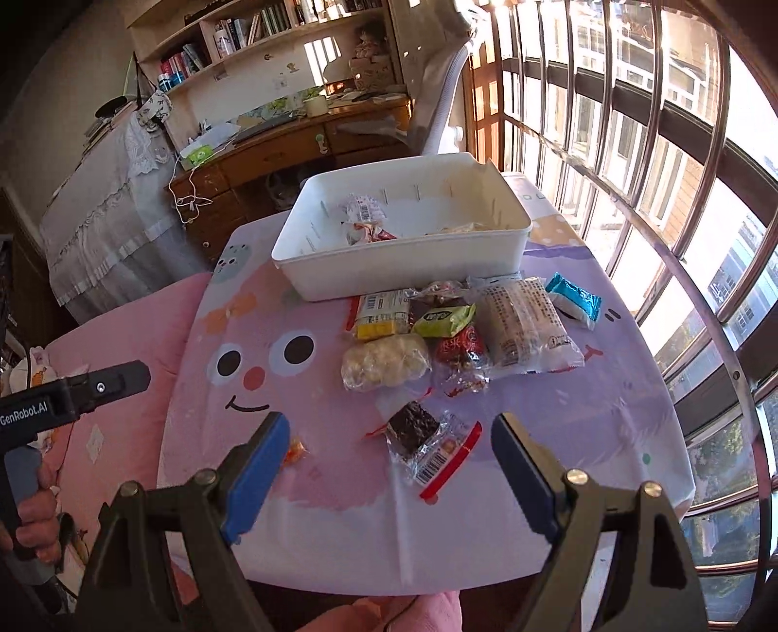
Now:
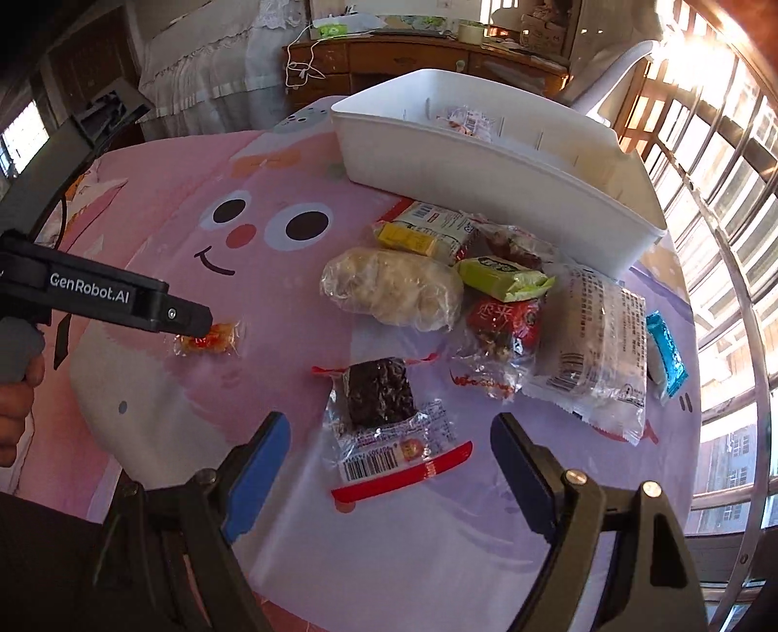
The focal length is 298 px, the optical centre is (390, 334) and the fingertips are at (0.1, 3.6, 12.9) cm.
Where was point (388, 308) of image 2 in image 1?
[390, 376]
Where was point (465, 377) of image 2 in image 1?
[454, 390]
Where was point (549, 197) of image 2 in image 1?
[446, 252]
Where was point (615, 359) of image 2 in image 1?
[534, 328]
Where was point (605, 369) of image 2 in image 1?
[530, 338]
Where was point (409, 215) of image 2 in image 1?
[364, 309]
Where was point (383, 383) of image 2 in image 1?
[412, 419]
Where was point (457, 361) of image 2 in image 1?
[445, 384]
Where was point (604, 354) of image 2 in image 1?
[525, 330]
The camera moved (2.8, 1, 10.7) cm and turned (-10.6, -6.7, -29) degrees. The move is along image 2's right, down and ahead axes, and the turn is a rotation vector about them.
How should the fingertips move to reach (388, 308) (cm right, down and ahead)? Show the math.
Match in image 1: (390, 376)
Lens distortion: small
Without the rotation = (390, 376) rotated by (10.6, 6.7, 29) degrees = (417, 326)
Parallax in x = 417 - 388 = 29 px
Pixels from centre = 417 - 390 = 27 px
Depth = (focal length × move right - pixels from centre × move ahead) / parallax = (298 × 2.8 - 27 × 10.7) / 29 = (834.4 - 288.9) / 29 = 545.5 / 29 = 18.8 cm
Right of the camera = (x - centre x) × depth / focal length = (388 - 390) × 18.8 / 298 = -0.1 cm
Down from the camera = (y - centre y) × depth / focal length = (308 - 334) × 18.8 / 298 = -1.6 cm
Offset = (right, down, depth) - fingertips = (-0.1, -1.6, 18.8) - (0.1, 3.6, 12.9) = (-0.2, -5.2, 5.9) cm
Between the fingers? no
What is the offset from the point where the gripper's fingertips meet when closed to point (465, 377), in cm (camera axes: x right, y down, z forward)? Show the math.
Match in image 1: (454, 390)
Lens distortion: small
Without the rotation = (454, 390) rotated by (10.6, 6.7, 29) degrees = (466, 370)
Parallax in y = 370 - 377 = -7 px, too small to triangulate
Depth ≈ 18.5 cm
Right of the camera = (x - centre x) × depth / focal length = (465 - 390) × 18.5 / 298 = 4.7 cm
Down from the camera = (y - centre y) × depth / focal length = (377 - 334) × 18.5 / 298 = 2.7 cm
Offset = (right, down, depth) - fingertips = (4.7, 2.7, 18.5) - (0.1, 3.6, 12.9) = (4.6, -0.9, 5.6) cm
Between the fingers? no
